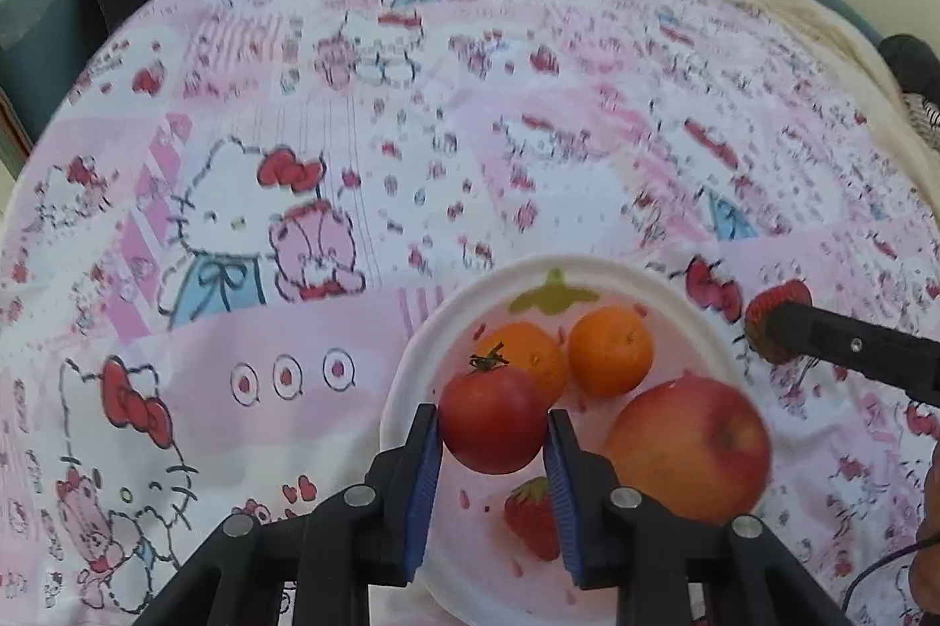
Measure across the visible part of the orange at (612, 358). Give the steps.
True span ≈ 4.3 cm
Edges: (595, 310), (625, 393)
Span in pixels = √((625 − 595)² + (393 − 310)²) = 88 px
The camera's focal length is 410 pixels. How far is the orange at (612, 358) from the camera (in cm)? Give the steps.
Distance = focal length × true span ÷ span in pixels = 410 × 4.3 ÷ 88 = 20.0 cm
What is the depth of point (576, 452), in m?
0.10
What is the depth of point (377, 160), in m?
0.22
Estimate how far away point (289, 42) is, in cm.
25.3
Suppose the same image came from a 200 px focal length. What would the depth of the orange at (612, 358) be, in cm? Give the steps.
Distance = focal length × true span ÷ span in pixels = 200 × 4.3 ÷ 88 = 9.8 cm
